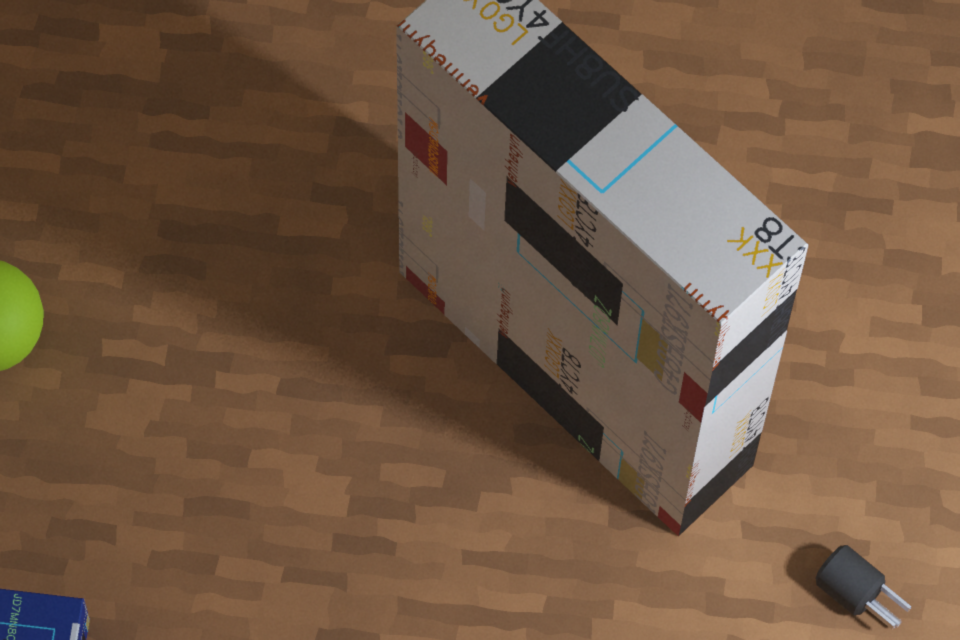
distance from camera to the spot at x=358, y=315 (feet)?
6.4 feet.
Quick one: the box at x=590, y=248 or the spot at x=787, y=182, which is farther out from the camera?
The spot at x=787, y=182.
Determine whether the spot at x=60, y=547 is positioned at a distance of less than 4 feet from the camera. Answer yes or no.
No.
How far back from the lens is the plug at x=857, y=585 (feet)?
6.2 feet.
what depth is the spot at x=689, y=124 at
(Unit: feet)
6.6 feet.
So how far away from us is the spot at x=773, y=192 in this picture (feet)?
6.5 feet.
